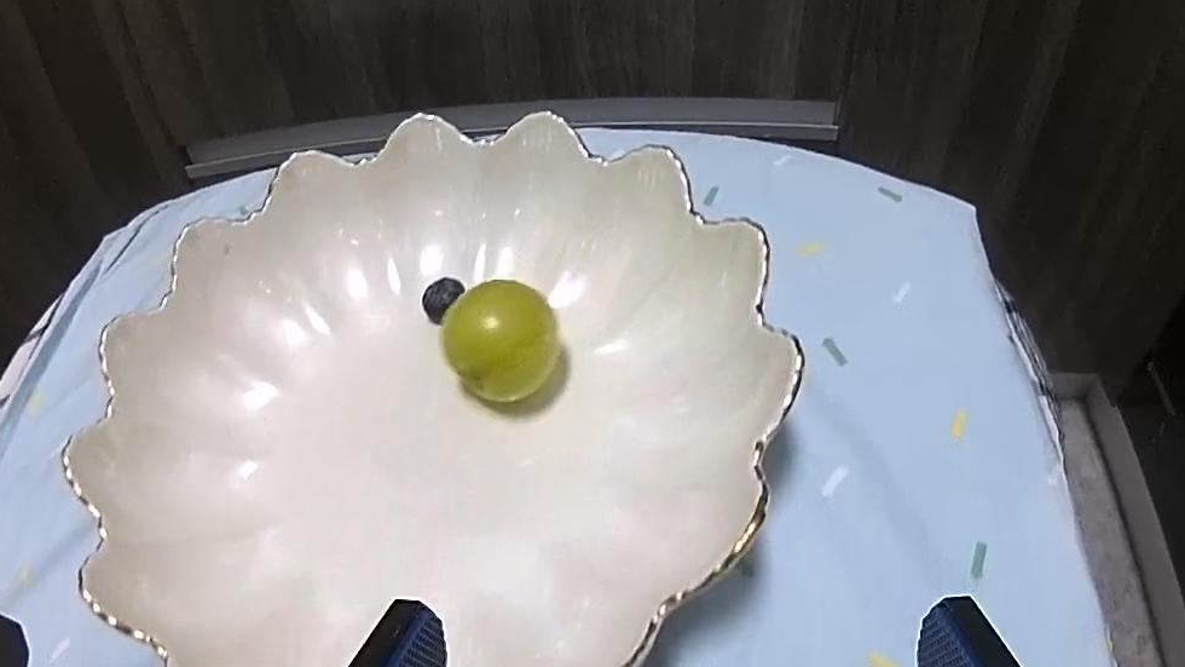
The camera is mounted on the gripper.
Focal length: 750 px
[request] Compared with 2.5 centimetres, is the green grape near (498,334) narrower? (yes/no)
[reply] No
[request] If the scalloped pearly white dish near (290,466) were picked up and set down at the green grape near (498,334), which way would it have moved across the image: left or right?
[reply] right
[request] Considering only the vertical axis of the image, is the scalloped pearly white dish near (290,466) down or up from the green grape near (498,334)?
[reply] down
